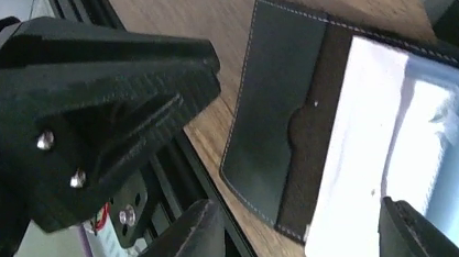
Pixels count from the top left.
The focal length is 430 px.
Should a rope on the small silver screw located at (45, 141) be pulled leftwards to centre it in the frame?
No.
If the robot turned its wrist camera as little as possible so that the small silver screw located at (45, 141) ended up dead centre, would it turn right or left?
Left.
